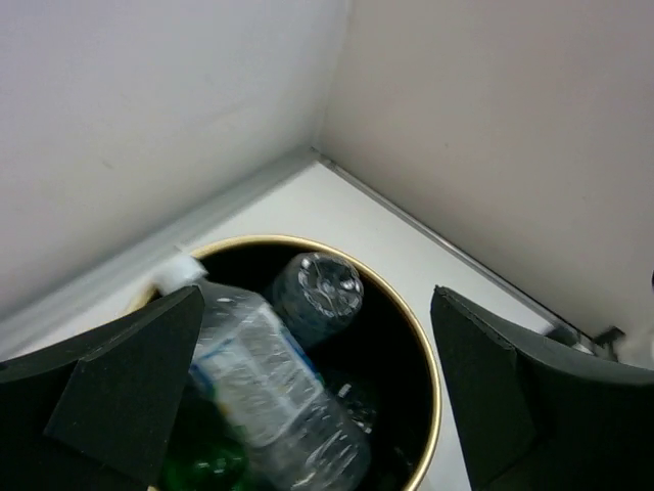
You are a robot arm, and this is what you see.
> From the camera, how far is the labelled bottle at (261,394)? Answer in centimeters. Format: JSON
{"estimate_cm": 25}
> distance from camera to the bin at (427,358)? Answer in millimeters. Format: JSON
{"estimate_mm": 304}
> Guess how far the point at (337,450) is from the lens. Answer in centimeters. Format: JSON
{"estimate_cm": 26}
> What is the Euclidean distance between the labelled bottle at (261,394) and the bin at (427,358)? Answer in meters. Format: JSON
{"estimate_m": 0.13}
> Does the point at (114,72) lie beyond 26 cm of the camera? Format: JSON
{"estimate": true}
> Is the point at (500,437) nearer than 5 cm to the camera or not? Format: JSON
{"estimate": false}
